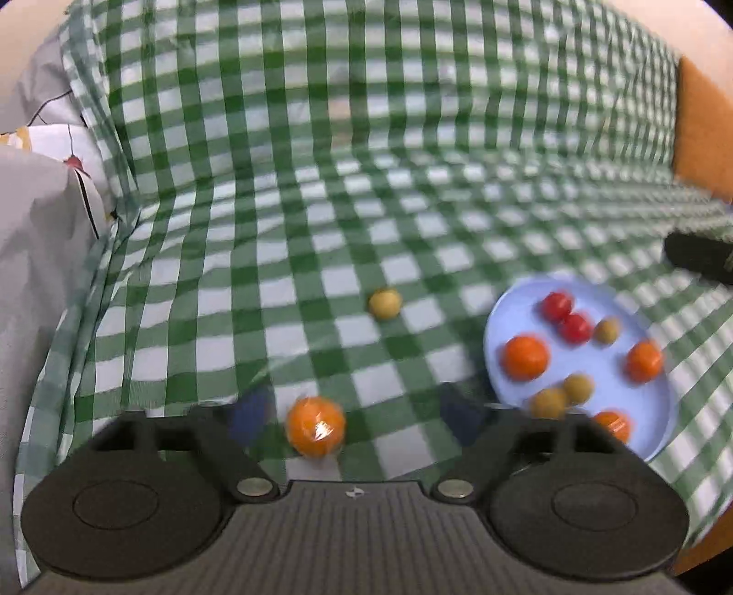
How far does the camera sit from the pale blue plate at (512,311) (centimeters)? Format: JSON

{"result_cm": 28.7}

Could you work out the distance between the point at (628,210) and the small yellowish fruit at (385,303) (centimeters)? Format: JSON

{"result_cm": 52.7}

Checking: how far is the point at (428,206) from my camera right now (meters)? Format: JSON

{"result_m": 0.417}

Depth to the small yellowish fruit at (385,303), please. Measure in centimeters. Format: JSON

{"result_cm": 29.5}

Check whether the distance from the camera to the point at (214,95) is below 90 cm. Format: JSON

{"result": true}

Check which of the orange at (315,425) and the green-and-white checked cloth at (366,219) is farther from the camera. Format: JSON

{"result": "green-and-white checked cloth"}

